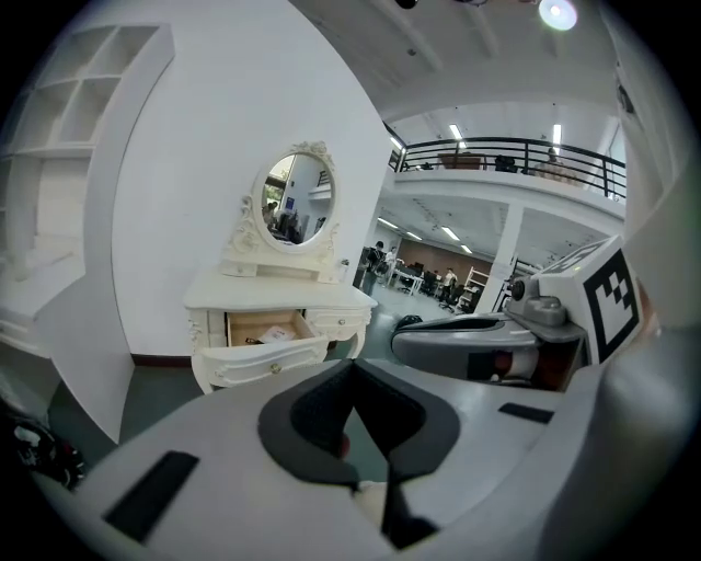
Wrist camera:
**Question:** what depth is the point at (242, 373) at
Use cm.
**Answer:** 36.7 cm

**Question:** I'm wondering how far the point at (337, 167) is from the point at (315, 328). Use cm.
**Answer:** 100.7 cm

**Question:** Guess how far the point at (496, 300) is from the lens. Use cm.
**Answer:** 194.9 cm

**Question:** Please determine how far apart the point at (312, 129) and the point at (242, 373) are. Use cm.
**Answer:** 122.0 cm

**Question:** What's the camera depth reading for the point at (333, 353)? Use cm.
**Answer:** 154.0 cm

